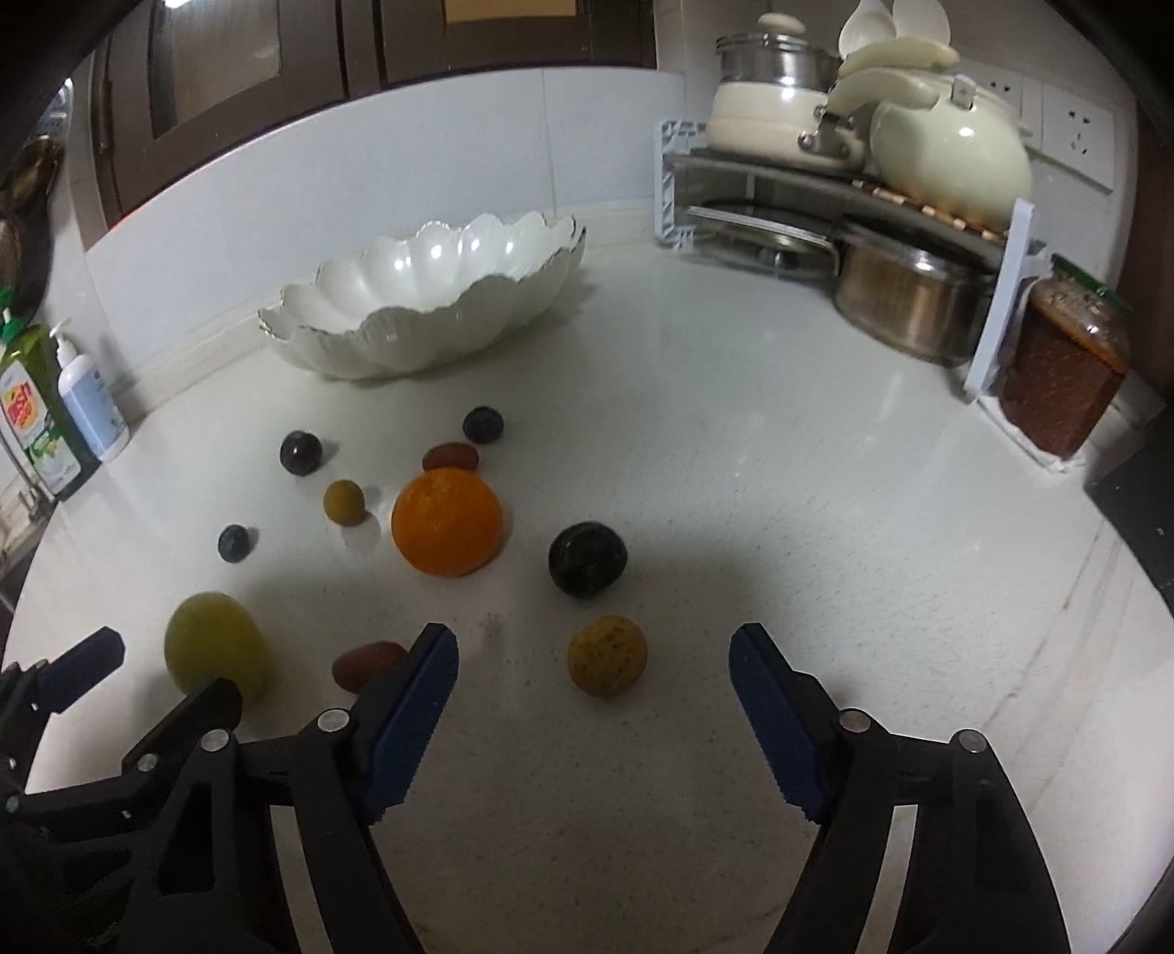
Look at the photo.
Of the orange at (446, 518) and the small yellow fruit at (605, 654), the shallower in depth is the small yellow fruit.
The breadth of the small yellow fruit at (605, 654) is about 2.6 centimetres.
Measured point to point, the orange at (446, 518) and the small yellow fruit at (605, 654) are 7.7 centimetres apart.
